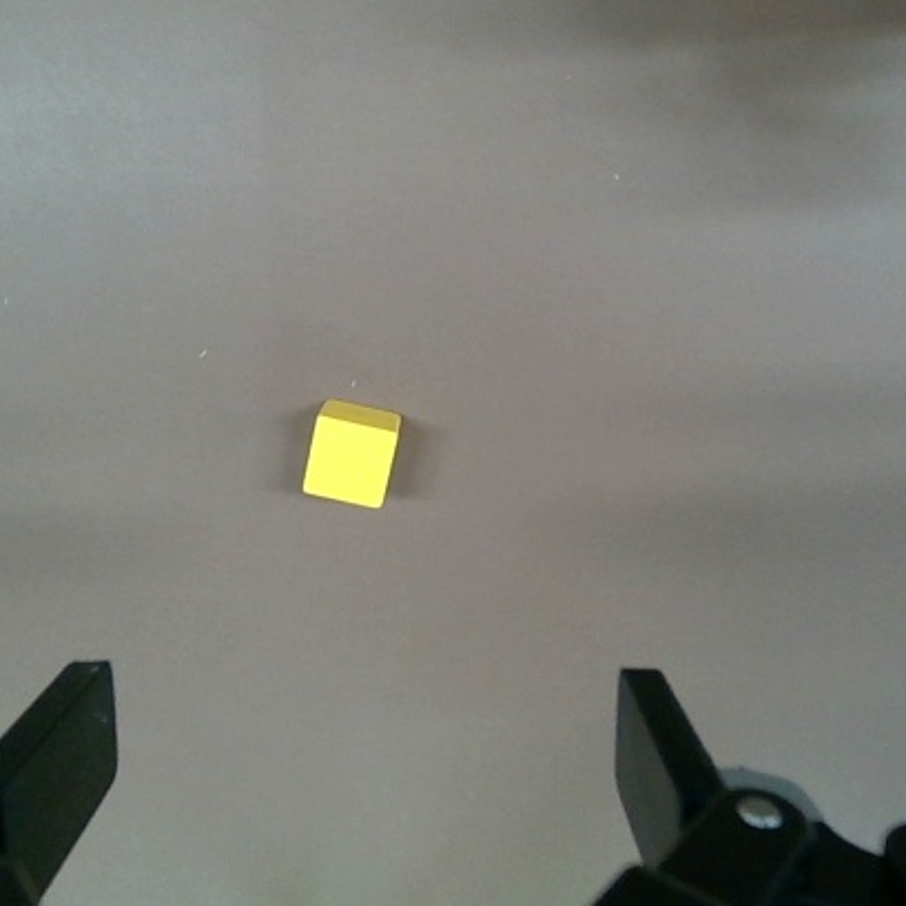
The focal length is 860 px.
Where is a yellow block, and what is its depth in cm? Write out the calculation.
Position in the image: (348, 457)
Endpoints: (342, 500), (362, 405)
Apparent span = sqrt((362 - 342)^2 + (500 - 405)^2) = 97 px
Actual span ≈ 6.0 cm
Distance = focal length * actual span / apparent span = 860 * 6.0 / 97 = 53.2 cm
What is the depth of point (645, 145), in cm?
52.2
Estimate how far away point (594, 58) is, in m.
0.514
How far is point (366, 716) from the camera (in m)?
0.595
